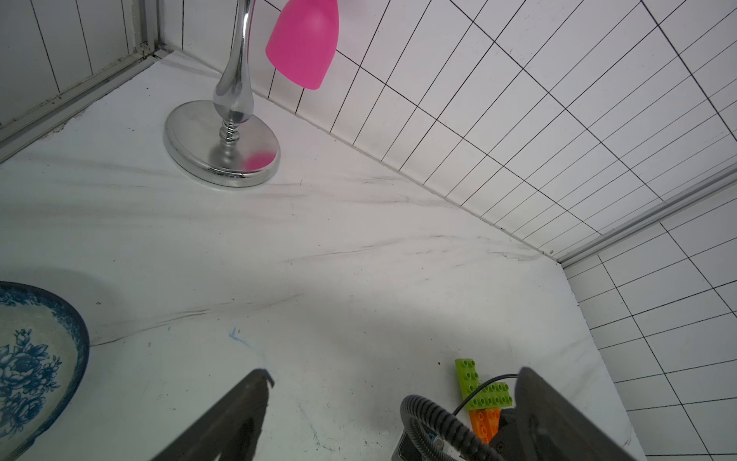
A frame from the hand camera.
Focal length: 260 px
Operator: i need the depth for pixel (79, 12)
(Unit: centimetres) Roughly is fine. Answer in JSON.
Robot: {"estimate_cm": 36}
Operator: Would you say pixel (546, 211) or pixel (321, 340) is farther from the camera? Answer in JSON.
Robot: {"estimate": "pixel (546, 211)"}
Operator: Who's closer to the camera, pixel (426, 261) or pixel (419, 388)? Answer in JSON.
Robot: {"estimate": "pixel (419, 388)"}
